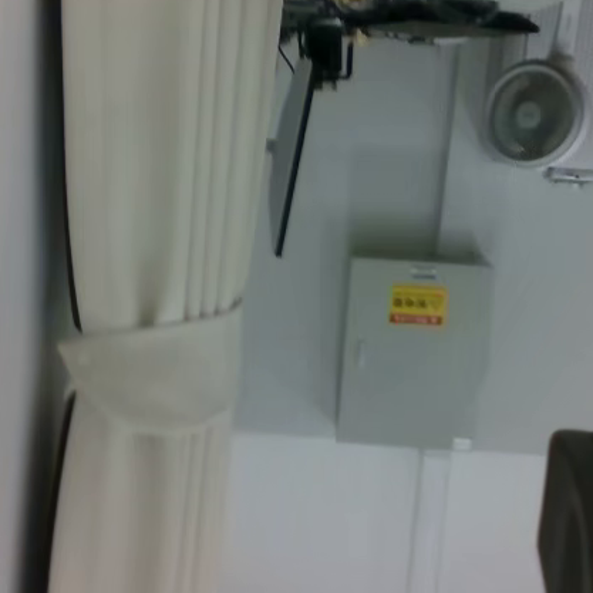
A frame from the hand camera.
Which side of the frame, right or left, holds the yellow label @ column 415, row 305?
right
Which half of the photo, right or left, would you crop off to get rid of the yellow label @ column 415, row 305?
right
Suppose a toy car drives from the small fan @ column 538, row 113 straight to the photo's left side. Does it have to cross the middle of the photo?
yes
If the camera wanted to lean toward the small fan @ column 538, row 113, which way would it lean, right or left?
right
